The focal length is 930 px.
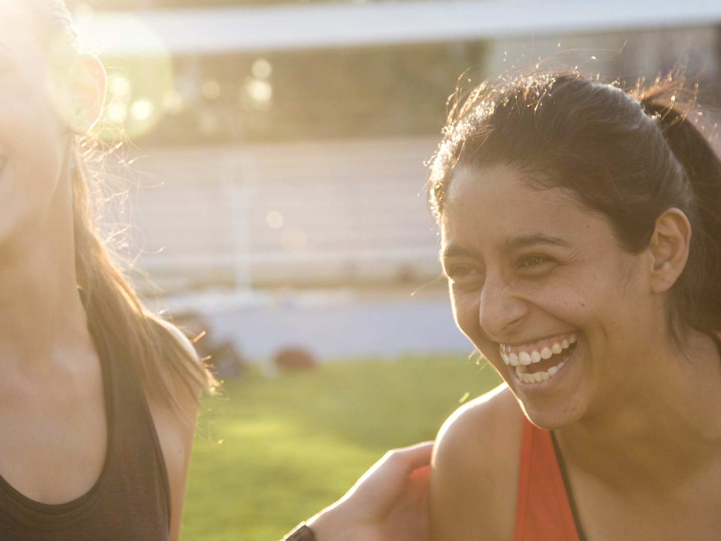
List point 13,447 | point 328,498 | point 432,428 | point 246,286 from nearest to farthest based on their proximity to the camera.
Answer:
point 13,447, point 328,498, point 432,428, point 246,286

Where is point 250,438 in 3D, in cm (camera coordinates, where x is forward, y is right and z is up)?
(621, -73, -112)

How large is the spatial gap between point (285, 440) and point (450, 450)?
3923mm

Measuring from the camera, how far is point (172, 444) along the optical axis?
7.46 ft

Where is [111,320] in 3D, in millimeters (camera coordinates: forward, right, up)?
(2360, -630, -126)

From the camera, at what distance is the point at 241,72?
59.8ft

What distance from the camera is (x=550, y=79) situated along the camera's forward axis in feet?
6.99

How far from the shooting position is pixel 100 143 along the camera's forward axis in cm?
271

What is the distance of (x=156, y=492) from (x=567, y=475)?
0.95 meters

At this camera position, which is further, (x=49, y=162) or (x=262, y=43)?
(x=262, y=43)

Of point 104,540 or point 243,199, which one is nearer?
point 104,540

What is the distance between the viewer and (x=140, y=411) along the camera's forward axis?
219 cm

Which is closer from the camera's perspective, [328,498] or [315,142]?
[328,498]

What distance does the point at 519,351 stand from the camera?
1995 millimetres

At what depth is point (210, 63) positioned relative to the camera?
17.9 meters

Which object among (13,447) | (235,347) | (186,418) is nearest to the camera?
(13,447)

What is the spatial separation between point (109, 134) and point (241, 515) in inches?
92.4

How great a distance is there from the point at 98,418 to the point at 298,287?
47.2 feet

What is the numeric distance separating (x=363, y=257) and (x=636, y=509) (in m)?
14.3

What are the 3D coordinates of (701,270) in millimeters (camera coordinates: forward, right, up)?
(2259, 835, -1)

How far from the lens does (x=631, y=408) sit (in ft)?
6.89

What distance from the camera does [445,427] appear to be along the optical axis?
2355mm

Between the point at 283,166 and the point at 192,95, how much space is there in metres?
2.42
